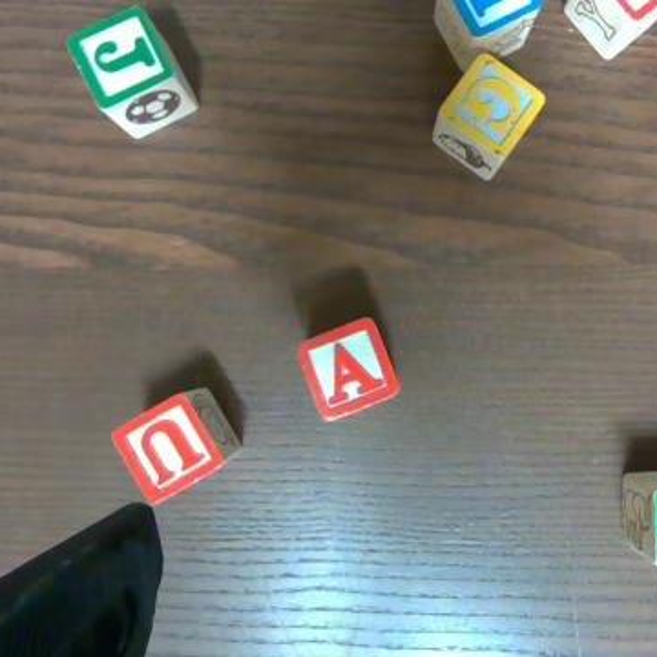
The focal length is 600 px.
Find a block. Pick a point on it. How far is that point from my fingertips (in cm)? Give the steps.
Where the fingertips would meet: at (401, 539), depth ≈ 9.5 cm
Block: at (121, 53), depth ≈ 21.5 cm
Forward = object depth - fingertip depth = 21.5 - 9.5 = 12.0 cm
Right of the fingertips ≈ -10.4 cm
Down from the fingertips ≈ -13.5 cm
Total distance = sqrt(forward^2 + right^2 + down^2) = sqrt(12.0^2 + (-10.4)^2 + (-13.5)^2) = 20.8 cm
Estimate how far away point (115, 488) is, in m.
0.240
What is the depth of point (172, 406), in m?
0.212
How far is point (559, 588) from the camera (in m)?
0.246
